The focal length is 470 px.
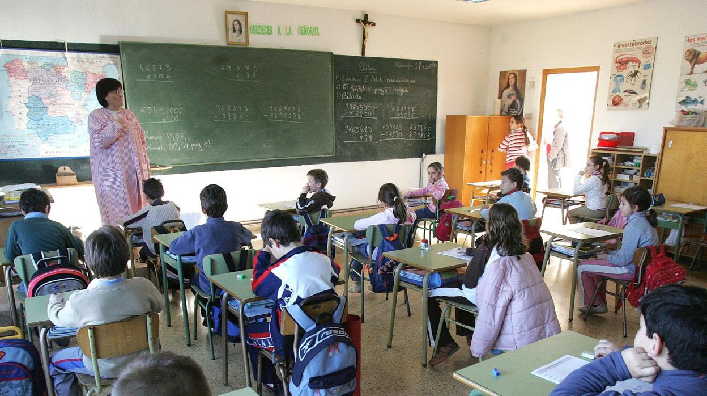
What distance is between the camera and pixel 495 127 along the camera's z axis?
8.48 m

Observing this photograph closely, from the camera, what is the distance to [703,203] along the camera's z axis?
5.55 m

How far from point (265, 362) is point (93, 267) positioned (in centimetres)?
108

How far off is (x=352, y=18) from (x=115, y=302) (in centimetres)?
610

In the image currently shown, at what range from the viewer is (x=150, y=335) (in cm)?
206

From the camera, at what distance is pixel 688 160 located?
5.62 meters

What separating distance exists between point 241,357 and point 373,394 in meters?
0.97

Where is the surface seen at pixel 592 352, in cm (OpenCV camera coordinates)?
(91, 59, 178)

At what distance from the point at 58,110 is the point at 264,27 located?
9.00 feet

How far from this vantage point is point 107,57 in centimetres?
539

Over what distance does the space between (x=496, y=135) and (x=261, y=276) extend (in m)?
7.08

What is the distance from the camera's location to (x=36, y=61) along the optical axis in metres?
5.01

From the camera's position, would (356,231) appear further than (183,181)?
No

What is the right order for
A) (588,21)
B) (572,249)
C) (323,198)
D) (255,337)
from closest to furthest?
1. (255,337)
2. (572,249)
3. (323,198)
4. (588,21)

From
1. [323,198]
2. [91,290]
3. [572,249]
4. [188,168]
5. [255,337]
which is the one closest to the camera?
[91,290]

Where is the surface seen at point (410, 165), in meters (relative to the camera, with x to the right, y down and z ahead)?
(1.00, -0.56, 8.24)

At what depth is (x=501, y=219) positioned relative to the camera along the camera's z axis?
2.48 meters

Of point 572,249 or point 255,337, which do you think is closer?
point 255,337

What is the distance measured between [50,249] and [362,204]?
523 centimetres

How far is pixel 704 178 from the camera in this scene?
5.49m

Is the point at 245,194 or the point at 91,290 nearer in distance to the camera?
the point at 91,290

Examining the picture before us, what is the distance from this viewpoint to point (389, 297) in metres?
4.29

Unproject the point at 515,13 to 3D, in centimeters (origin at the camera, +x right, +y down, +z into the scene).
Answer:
(259, -295, 750)
